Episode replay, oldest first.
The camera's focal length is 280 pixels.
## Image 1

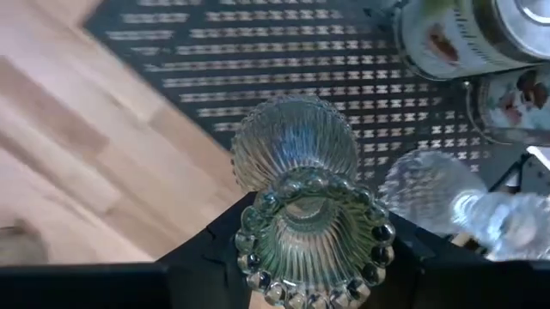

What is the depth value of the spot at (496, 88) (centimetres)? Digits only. 19.4
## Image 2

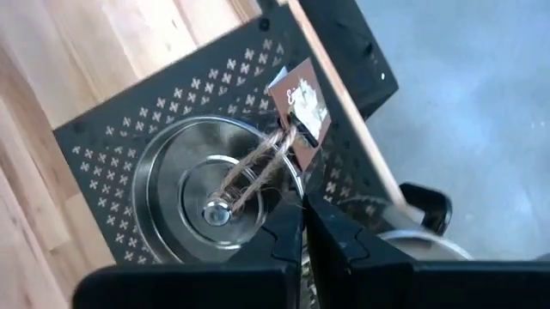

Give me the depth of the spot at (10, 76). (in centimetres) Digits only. 37.8
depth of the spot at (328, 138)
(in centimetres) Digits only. 21.2
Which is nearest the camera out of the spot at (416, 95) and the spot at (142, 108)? spot at (142, 108)
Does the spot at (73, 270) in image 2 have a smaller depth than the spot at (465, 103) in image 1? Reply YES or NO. NO
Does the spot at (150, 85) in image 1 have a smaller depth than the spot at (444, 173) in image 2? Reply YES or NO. YES
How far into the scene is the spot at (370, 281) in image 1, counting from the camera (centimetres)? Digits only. 7.9
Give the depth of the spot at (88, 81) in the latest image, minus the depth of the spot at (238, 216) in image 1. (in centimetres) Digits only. 29.0
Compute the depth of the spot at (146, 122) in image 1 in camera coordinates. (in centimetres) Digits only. 33.5
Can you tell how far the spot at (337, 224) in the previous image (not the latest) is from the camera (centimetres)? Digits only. 8.7
